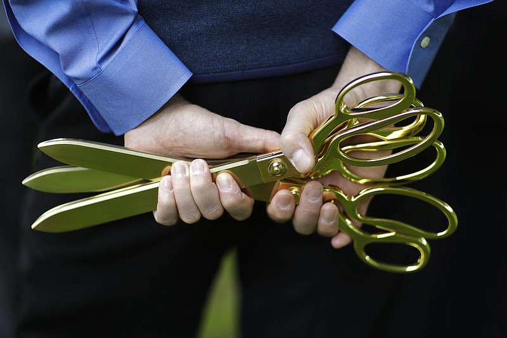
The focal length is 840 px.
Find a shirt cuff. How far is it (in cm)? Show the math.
Position in the image: (132, 84)
Edge pixels: (92, 118), (172, 52)
Size in pixels = √((172 − 92)² + (118 − 52)²) = 104 px
Real size ≈ 8.5 cm
Distance from the camera = focal length × real size / size in pixels = 840 × 8.5 / 104 = 68.7 cm
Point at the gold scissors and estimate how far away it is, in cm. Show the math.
Position in the image: (263, 170)
Edge pixels: (29, 186), (441, 161)
Size in pixels = √((441 − 29)² + (186 − 161)²) = 413 px
Real size ≈ 34.4 cm
Distance from the camera = focal length × real size / size in pixels = 840 × 34.4 / 413 = 70.0 cm
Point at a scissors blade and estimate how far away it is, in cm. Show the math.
Position in the image: (160, 163)
Edge pixels: (38, 146), (298, 172)
Size in pixels = √((298 − 38)² + (172 − 146)²) = 261 px
Real size ≈ 21.5 cm
Distance from the camera = focal length × real size / size in pixels = 840 × 21.5 / 261 = 69.2 cm
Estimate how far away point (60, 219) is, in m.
0.717
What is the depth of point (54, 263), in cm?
82.4
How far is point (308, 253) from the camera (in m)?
0.841
